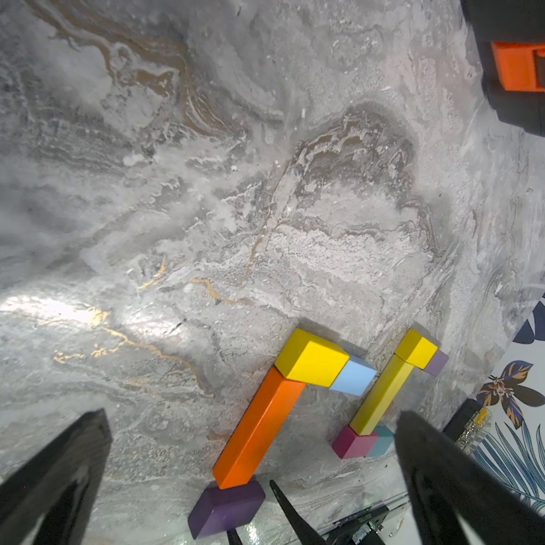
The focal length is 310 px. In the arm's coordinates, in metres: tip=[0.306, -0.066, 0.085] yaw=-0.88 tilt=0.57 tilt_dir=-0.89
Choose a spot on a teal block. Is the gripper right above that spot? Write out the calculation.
Teal block: pixel (383, 440)
Where the gripper would land: (169, 305)
Gap right in the picture ≈ 0.229 m
Gap up in the picture ≈ -0.267 m
Picture right, in the arm's axes = (cos(yaw), sin(yaw)) = (cos(-0.88), sin(-0.88)) = (0.637, -0.771)
Picture up, in the arm's axes = (-sin(yaw), cos(yaw)) = (0.771, 0.637)
Move = gap right * picture right + gap up * picture up = 0.229 * (0.637, -0.771) + (-0.267) * (0.771, 0.637) = (-0.060, -0.347) m
Goal = tip + move = (0.306, -0.066) + (-0.060, -0.347) = (0.246, -0.413) m
Distance to move = sqrt((-0.060)^2 + (-0.347)^2) = 0.352 m
Lined up (within 0.02 m)? 0.352 >= 0.02, so no
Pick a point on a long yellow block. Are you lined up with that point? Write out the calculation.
Long yellow block: pixel (381, 393)
Where the gripper would land: (169, 305)
Gap right in the picture ≈ 0.203 m
Gap up in the picture ≈ -0.177 m
Picture right, in the arm's axes = (cos(yaw), sin(yaw)) = (cos(-0.88), sin(-0.88)) = (0.637, -0.771)
Picture up, in the arm's axes = (-sin(yaw), cos(yaw)) = (0.771, 0.637)
Move = gap right * picture right + gap up * picture up = 0.203 * (0.637, -0.771) + (-0.177) * (0.771, 0.637) = (-0.007, -0.269) m
Goal = tip + move = (0.306, -0.066) + (-0.007, -0.269) = (0.299, -0.335) m
Distance to move = sqrt((-0.007)^2 + (-0.269)^2) = 0.269 m
Lined up (within 0.02 m)? 0.269 >= 0.02, so no
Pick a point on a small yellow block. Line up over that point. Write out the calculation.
Small yellow block: pixel (416, 347)
Where the gripper would land: (169, 305)
Gap right in the picture ≈ 0.241 m
Gap up in the picture ≈ -0.133 m
Picture right, in the arm's axes = (cos(yaw), sin(yaw)) = (cos(-0.88), sin(-0.88)) = (0.637, -0.771)
Picture up, in the arm's axes = (-sin(yaw), cos(yaw)) = (0.771, 0.637)
Move = gap right * picture right + gap up * picture up = 0.241 * (0.637, -0.771) + (-0.133) * (0.771, 0.637) = (0.051, -0.271) m
Goal = tip + move = (0.306, -0.066) + (0.051, -0.271) = (0.357, -0.337) m
Distance to move = sqrt(0.051^2 + (-0.271)^2) = 0.276 m
Lined up already (within 0.02 m)? 0.276 >= 0.02, so no
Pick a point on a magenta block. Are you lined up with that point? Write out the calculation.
Magenta block: pixel (352, 443)
Where the gripper would land: (169, 305)
Gap right in the picture ≈ 0.165 m
Gap up in the picture ≈ -0.222 m
Picture right, in the arm's axes = (cos(yaw), sin(yaw)) = (cos(-0.88), sin(-0.88)) = (0.637, -0.771)
Picture up, in the arm's axes = (-sin(yaw), cos(yaw)) = (0.771, 0.637)
Move = gap right * picture right + gap up * picture up = 0.165 * (0.637, -0.771) + (-0.222) * (0.771, 0.637) = (-0.066, -0.269) m
Goal = tip + move = (0.306, -0.066) + (-0.066, -0.269) = (0.240, -0.335) m
Distance to move = sqrt((-0.066)^2 + (-0.269)^2) = 0.277 m
Lined up (within 0.02 m)? 0.277 >= 0.02, so no
